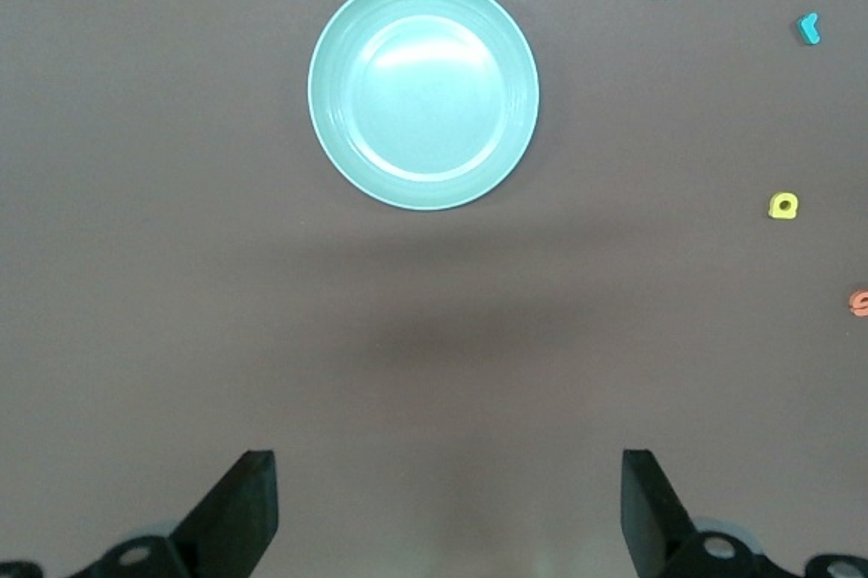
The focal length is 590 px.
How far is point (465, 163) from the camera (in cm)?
53.2
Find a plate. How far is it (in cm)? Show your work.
Location: (424, 88)
Edges: (308, 92), (538, 92)
Span in pixels = 538 - 308 = 230 px
Actual span ≈ 19.6 cm
Distance = focal length × actual span / span in pixels = 590 × 19.6 / 230 = 50.3 cm
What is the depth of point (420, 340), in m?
0.574
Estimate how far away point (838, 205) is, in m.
0.567
